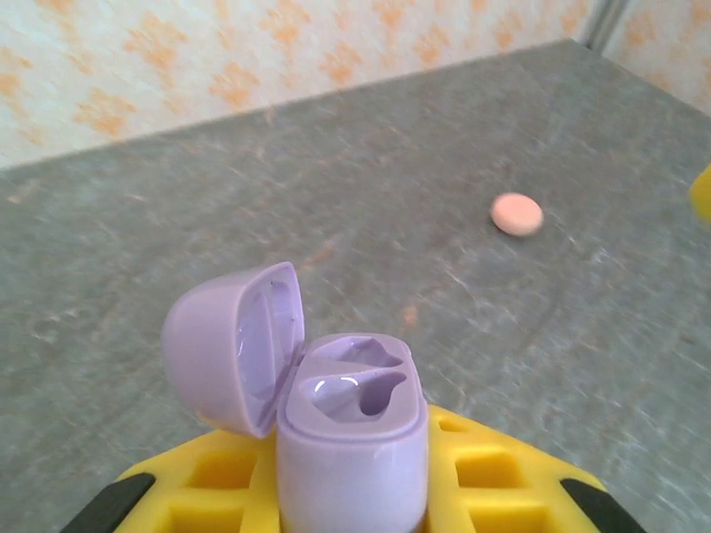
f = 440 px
1. Which of the point at (663, 422) and the point at (163, 264) is the camera farther from?
a: the point at (663, 422)
b: the point at (163, 264)
b: the point at (163, 264)
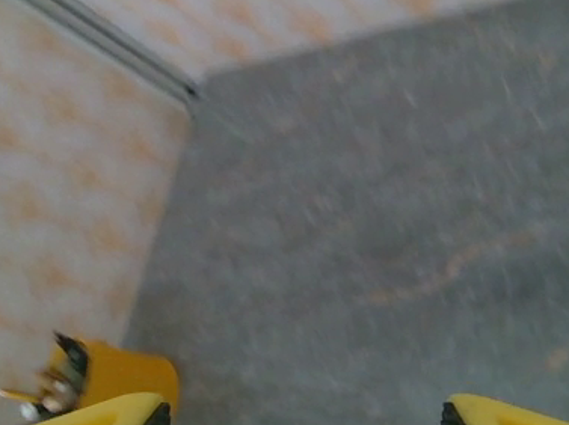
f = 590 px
2. Which of the point at (212, 275) and the point at (474, 47) is the camera farther from?
a: the point at (474, 47)
b: the point at (212, 275)
b: the point at (212, 275)
